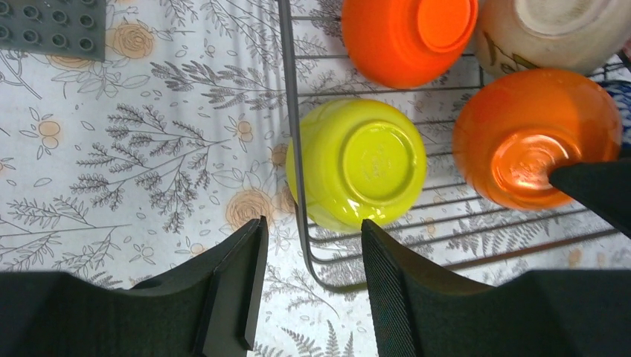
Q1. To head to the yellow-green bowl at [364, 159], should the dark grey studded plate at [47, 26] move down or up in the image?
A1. Down.

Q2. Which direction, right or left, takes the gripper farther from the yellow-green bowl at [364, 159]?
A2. Left.

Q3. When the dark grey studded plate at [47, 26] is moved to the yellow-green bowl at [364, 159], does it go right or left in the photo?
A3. Right.

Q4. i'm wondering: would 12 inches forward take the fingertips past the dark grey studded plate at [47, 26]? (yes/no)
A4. Yes.

